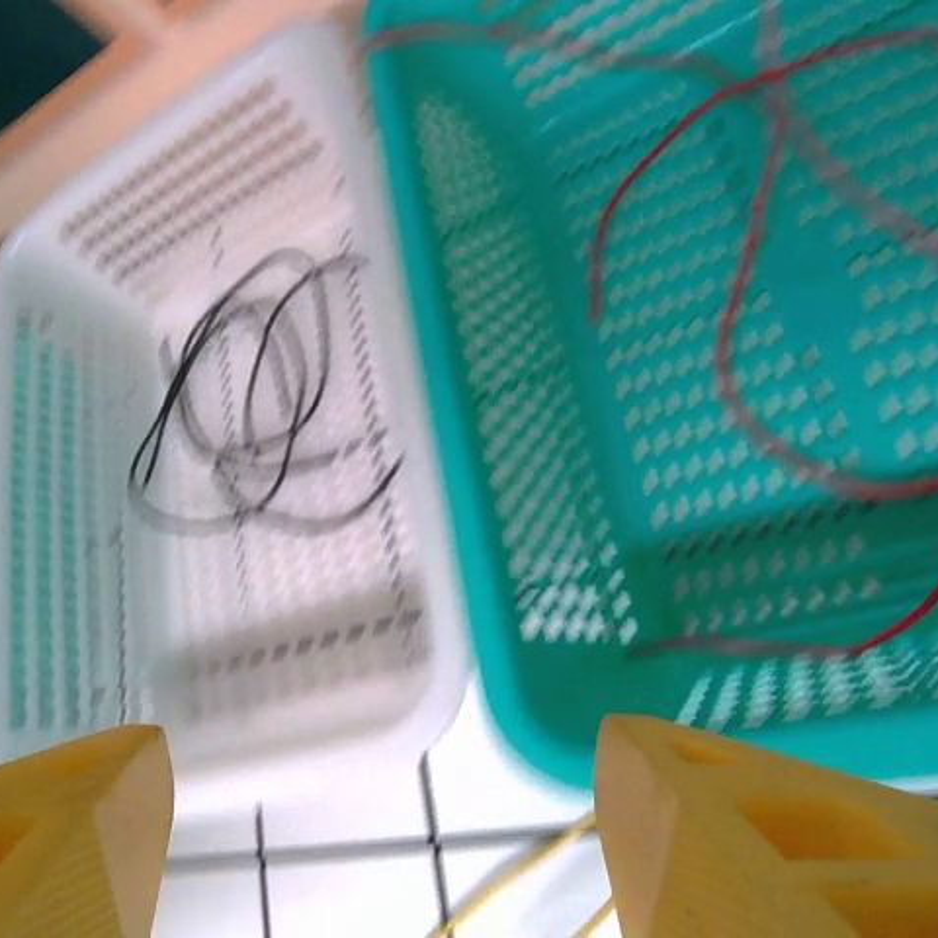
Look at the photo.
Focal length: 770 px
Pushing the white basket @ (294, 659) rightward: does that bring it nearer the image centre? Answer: yes
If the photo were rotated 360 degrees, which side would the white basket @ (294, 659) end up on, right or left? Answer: left
